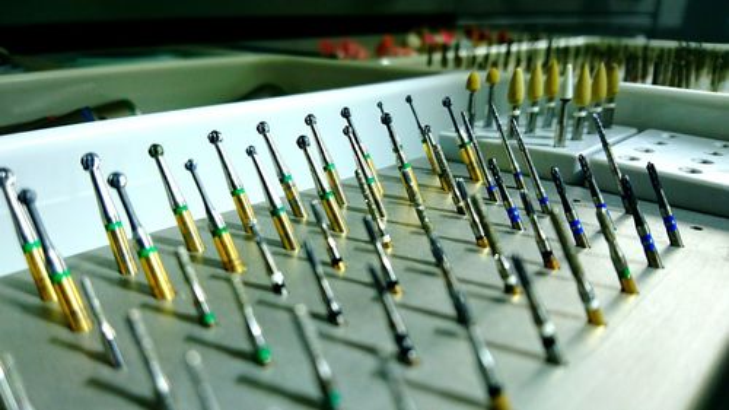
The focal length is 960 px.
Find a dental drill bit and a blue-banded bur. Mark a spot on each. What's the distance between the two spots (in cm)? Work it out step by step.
Dental drill bit: pixel (57, 270), depth ≈ 13.4 cm
Blue-banded bur: pixel (642, 225), depth ≈ 14.8 cm
Gap across the image ≈ 8.5 cm
Depth gap = 14.8 - 13.4 = 1.4 cm
Total distance = √(gap across the image² + depth gap²) = √(8.5² + 1.4²) = 8.6 cm
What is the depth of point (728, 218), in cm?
16.7
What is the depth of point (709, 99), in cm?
19.6
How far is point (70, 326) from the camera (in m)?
0.13
